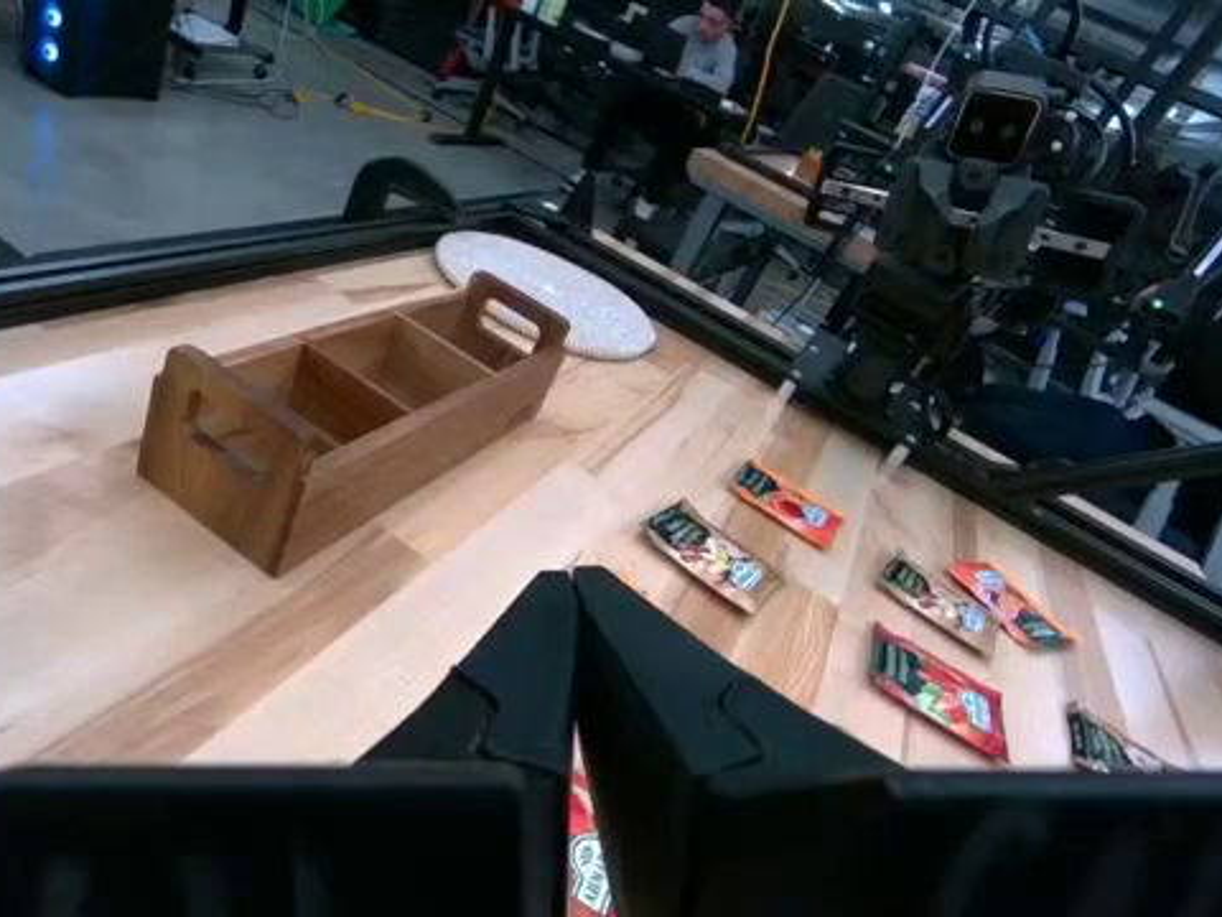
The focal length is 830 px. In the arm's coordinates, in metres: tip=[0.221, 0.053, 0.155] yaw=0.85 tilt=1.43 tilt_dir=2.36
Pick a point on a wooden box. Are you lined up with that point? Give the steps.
Wooden box: at (306, 429)
Spot straight below the gripper: below the picture
Error right in the picture ~ -0.049 m
Error up in the picture ~ 0.178 m
Picture right, in the arm's axes = (cos(yaw), sin(yaw)) = (cos(0.85), sin(0.85)) = (0.660, 0.751)
Picture up, in the arm's axes = (-sin(yaw), cos(yaw)) = (-0.751, 0.660)
Move = error right * picture right + error up * picture up = -0.049 * (0.660, 0.751) + 0.178 * (-0.751, 0.660) = (-0.166, 0.081) m
Goal = tip + move = (0.221, 0.053) + (-0.166, 0.081) = (0.055, 0.134) m
Length of the move = sqrt((-0.166)**2 + 0.081**2) = 0.185 m
Lined up (within 0.02 m)? 0.185 >= 0.02, so no
